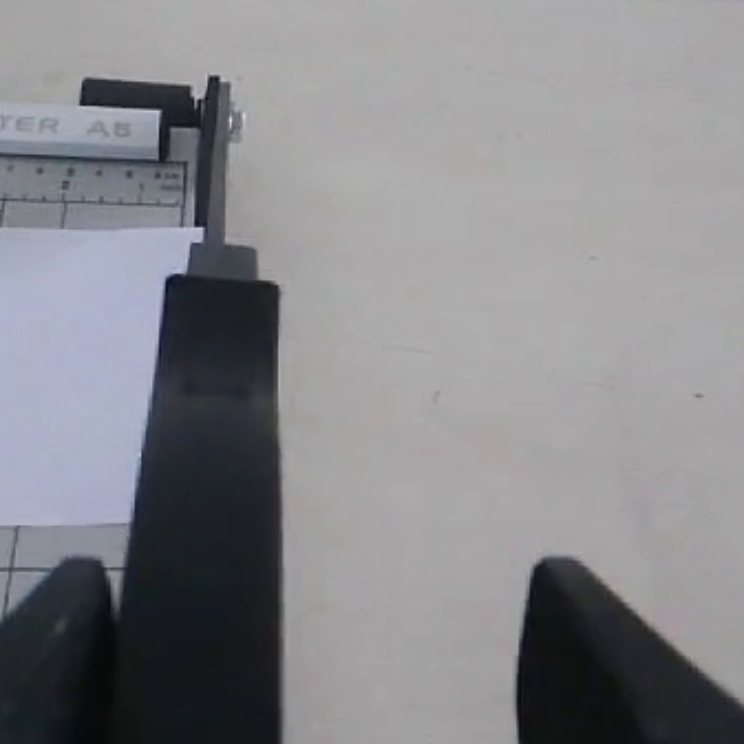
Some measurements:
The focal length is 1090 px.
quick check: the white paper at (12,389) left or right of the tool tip Left.
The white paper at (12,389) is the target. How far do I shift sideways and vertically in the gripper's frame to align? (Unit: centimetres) 9.3 centimetres left; 5.5 centimetres down.
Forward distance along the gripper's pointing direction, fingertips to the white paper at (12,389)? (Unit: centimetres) 20.3 centimetres.
